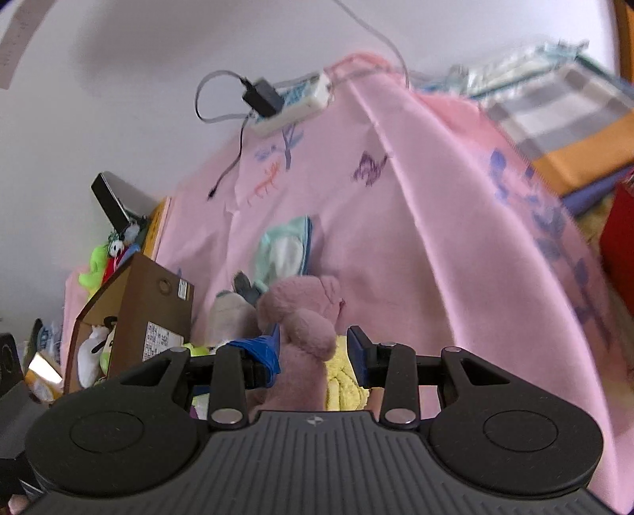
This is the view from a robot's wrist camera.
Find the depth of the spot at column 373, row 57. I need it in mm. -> Roughly 468 mm from the viewpoint.
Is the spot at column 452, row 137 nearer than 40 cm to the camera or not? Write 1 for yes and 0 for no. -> 1
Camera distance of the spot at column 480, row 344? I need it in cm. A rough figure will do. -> 17 cm, roughly.
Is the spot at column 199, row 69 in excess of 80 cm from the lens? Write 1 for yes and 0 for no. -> 0
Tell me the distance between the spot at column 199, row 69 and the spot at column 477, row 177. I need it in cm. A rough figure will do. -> 55 cm
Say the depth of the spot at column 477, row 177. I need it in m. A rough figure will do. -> 0.24 m.
